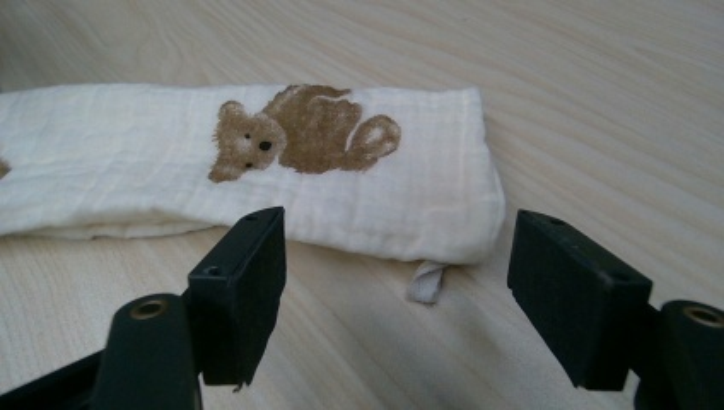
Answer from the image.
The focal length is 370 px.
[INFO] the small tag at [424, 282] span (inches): 0.6
